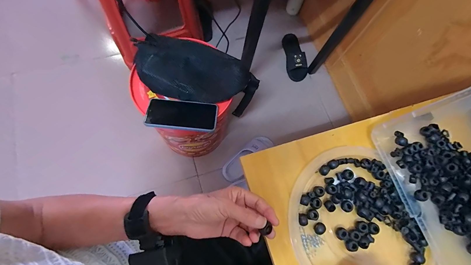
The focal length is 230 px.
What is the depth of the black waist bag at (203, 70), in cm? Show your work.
Edges: (135, 54), (258, 88)
True span ~ 31.7 cm
Apparent span = sqrt((258 - 135)**2 + (88 - 54)**2) = 128 px
Depth = focal length * true span / apparent span = 230 * 31.7 / 128 = 57.0 cm
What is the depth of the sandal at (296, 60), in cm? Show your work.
Edges: (290, 33), (299, 81)
True span ~ 22.8 cm
Apparent span = sqrt((299 - 290)**2 + (81 - 33)**2) = 49 px
Depth = focal length * true span / apparent span = 230 * 22.8 / 49 = 107.0 cm
